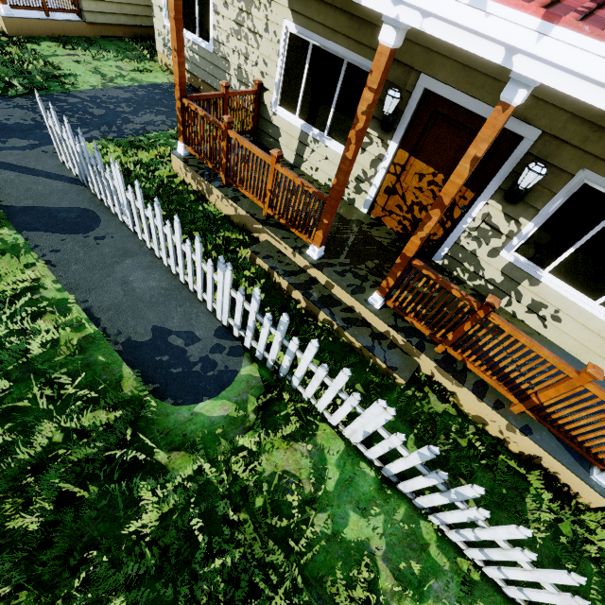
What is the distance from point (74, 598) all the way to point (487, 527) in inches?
133

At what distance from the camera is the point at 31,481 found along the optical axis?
2.74m

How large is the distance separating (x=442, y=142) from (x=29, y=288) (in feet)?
19.6

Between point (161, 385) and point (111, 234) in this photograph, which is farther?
point (111, 234)

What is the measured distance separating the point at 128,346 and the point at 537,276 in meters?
5.70

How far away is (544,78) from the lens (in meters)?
2.12

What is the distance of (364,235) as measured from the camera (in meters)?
5.34

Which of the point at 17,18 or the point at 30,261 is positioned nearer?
the point at 30,261

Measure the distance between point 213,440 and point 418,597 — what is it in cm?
241

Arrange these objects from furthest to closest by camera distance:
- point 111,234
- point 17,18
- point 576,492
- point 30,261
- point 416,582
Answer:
point 17,18, point 111,234, point 30,261, point 576,492, point 416,582

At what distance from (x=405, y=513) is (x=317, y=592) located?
3.60ft

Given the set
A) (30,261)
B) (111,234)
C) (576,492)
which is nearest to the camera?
(576,492)

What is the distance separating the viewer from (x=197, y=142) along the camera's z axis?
208 inches

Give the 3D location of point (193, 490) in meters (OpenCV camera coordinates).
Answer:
(-1.08, 1.85, 2.99)

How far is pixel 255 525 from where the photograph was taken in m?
2.91

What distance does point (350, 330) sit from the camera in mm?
4199

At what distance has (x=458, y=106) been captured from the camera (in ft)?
13.5

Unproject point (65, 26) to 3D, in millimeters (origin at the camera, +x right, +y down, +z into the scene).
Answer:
(-6715, -7814, 8578)

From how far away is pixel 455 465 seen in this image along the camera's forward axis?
11.7 feet

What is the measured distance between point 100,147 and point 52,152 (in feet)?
2.57

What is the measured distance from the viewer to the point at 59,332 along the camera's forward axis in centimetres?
358

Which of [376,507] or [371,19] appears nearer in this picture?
[376,507]

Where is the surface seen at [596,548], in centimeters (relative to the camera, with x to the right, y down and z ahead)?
(317, 266, 327)
